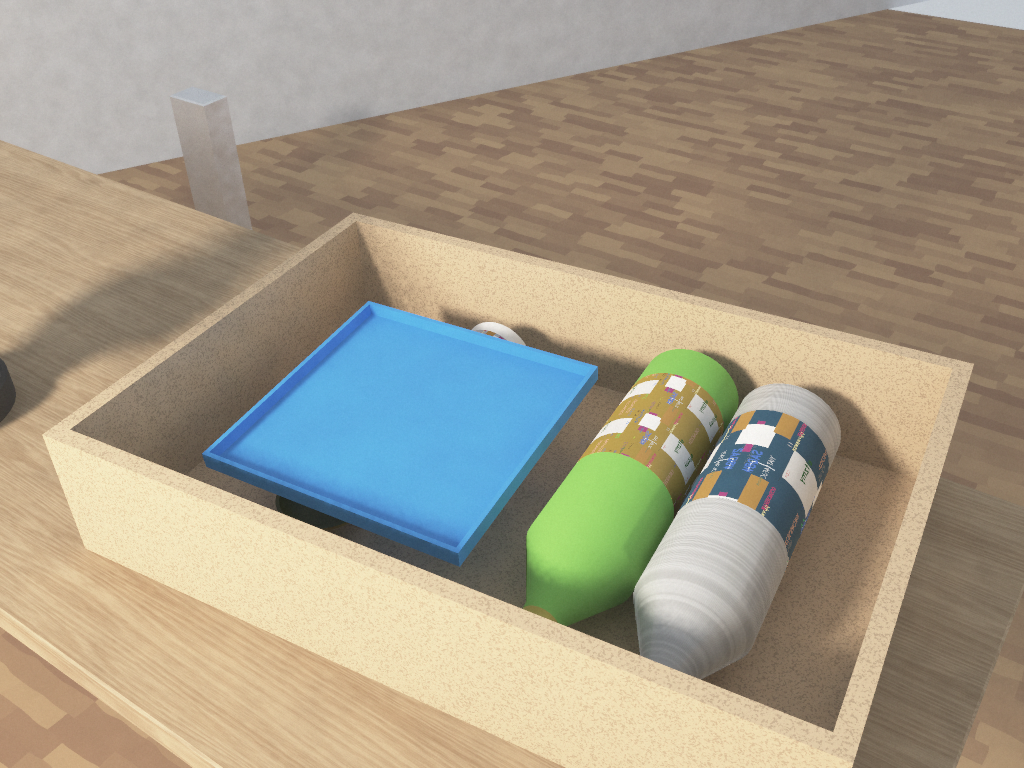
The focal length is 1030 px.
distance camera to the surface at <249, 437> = 84.1cm.
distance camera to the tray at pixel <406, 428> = 83.9cm.
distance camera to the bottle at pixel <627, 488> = 75.4cm.
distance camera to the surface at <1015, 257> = 293.8cm.
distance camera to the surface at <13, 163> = 145.8cm.
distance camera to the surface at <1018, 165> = 342.4cm.
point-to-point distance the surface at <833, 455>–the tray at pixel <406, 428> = 34.8cm.
